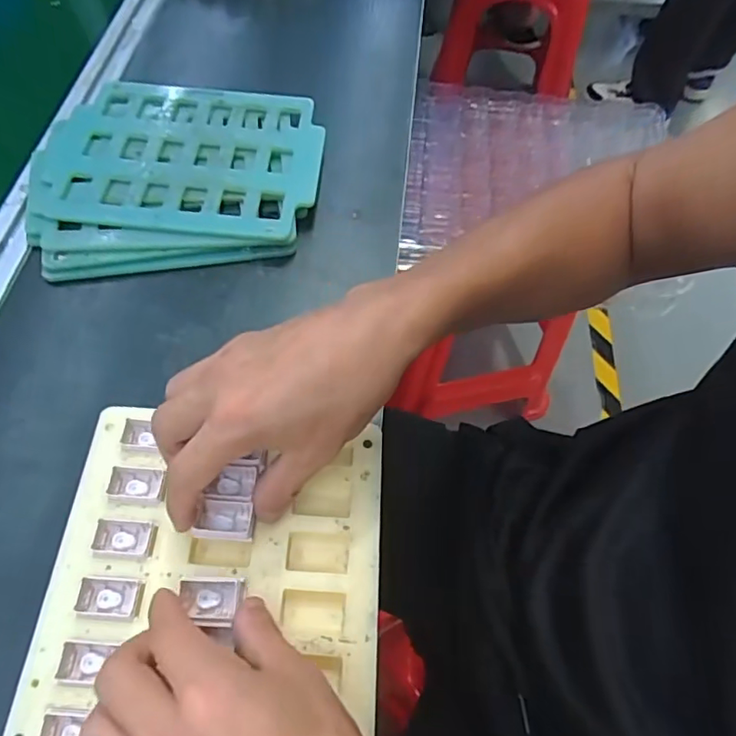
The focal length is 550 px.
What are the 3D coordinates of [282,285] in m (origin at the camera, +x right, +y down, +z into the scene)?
(-0.070, -0.064, 0.439)

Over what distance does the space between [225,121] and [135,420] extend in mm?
311

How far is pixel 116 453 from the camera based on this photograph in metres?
0.319

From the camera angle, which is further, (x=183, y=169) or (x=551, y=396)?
(x=551, y=396)

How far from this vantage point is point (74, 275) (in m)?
0.418

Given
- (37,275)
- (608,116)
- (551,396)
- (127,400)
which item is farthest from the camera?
(551,396)

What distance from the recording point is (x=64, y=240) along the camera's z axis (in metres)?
0.424

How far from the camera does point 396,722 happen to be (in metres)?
0.519

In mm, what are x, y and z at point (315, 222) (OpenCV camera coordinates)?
(-46, -120, 465)

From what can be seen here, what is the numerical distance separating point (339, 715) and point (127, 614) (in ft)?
0.442

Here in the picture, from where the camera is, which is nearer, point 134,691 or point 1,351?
point 134,691

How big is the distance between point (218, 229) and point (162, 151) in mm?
110

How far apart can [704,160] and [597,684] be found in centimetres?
28.5

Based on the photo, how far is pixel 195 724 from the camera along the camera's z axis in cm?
18.6

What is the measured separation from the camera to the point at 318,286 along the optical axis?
1.461ft

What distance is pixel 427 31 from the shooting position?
2.155 m

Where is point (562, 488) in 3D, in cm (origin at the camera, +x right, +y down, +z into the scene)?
(13.8, 8.8, 39.7)

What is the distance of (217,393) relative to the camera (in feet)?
0.852

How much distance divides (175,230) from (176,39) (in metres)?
0.427

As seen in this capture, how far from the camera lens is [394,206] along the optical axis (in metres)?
0.482

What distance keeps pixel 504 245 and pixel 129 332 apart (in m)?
0.271

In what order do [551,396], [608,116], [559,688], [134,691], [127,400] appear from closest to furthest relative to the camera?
[134,691]
[559,688]
[127,400]
[608,116]
[551,396]
